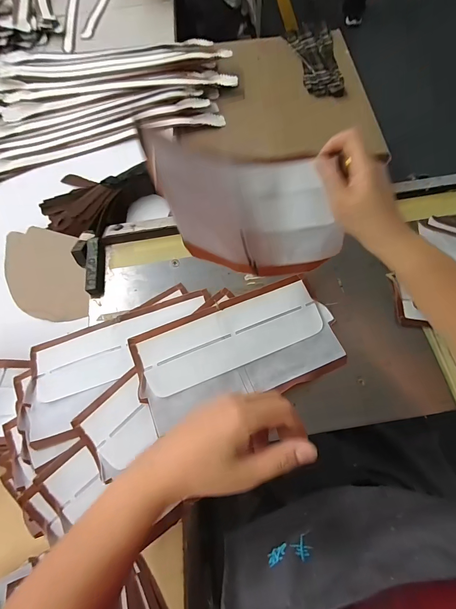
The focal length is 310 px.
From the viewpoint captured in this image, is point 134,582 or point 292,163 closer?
point 292,163

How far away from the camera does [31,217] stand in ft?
2.069

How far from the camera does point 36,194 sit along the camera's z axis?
655 millimetres

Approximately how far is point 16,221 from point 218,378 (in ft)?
1.843

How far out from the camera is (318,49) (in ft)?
2.666

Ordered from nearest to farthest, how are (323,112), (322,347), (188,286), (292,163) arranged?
(292,163) < (322,347) < (188,286) < (323,112)

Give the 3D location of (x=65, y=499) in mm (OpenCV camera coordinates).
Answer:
(-168, 202, 322)

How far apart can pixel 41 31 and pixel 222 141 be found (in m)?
0.662

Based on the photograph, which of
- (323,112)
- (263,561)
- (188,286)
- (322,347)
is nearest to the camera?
(263,561)

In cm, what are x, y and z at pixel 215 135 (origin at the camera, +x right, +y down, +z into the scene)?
(-3.0, -39.9, 73.7)

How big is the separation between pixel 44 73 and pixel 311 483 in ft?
3.671

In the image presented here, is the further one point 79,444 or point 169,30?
point 169,30

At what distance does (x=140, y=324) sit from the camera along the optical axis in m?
0.384

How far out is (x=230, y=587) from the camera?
219 mm

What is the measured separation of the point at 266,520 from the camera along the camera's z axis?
27.2 centimetres

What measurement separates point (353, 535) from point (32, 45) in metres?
1.284

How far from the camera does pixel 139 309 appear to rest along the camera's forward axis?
400 mm

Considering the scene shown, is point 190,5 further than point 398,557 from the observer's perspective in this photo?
Yes

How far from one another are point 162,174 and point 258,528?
0.314 m

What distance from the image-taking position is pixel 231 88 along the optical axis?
0.770 metres

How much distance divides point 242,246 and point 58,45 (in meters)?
1.019

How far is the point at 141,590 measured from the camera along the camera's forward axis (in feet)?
1.263

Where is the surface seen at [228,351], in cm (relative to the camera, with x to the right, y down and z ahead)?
(0.1, 5.5, 36.2)
